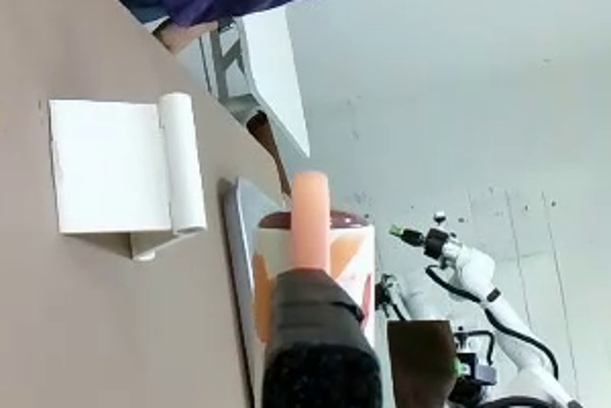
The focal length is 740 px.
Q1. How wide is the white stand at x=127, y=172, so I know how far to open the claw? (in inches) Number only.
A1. 4.2

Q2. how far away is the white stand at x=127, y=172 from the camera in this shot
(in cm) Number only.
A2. 54.0

